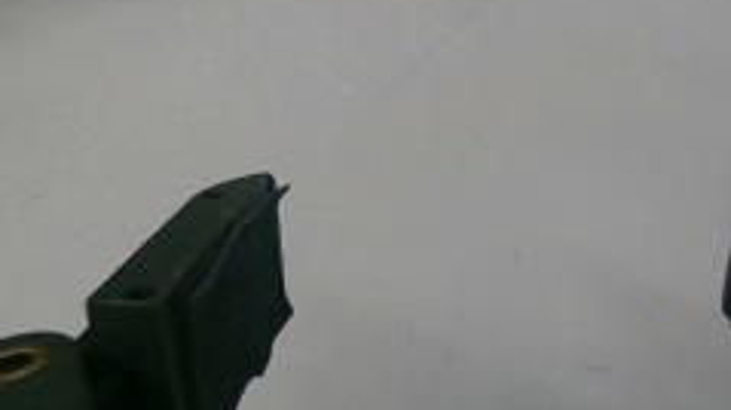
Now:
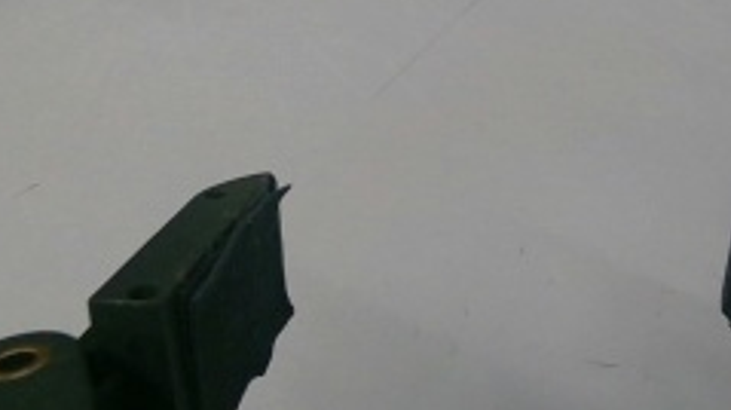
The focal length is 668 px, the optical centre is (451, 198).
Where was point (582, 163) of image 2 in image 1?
[578, 169]
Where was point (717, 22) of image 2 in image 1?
[712, 31]
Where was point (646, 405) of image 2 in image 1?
[642, 407]
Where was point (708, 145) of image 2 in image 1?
[703, 151]
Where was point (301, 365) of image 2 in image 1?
[298, 369]
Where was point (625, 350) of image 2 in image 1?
[620, 353]
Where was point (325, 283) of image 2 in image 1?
[323, 287]
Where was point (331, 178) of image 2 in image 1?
[330, 185]
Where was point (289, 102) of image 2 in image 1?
[288, 110]
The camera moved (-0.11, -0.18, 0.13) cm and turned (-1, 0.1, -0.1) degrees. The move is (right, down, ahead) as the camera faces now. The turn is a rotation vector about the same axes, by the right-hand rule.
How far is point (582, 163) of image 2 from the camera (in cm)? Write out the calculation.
In image 1: (578, 169)
Lens distortion: small
With the camera's turn undone = (578, 169) rotated by (1, -0.1, 0.1) degrees = (577, 158)
Disparity in x = 577 − 582 = -5 px, too small to triangulate
Depth by eye ≈ 19.0 cm
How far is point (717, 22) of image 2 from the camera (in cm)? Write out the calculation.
In image 1: (712, 31)
Lens distortion: small
With the camera's turn undone = (712, 31) rotated by (1, -0.1, 0.1) degrees = (712, 19)
Disparity in x = 712 − 717 = -5 px, too small to triangulate
Depth by eye ≈ 23.3 cm
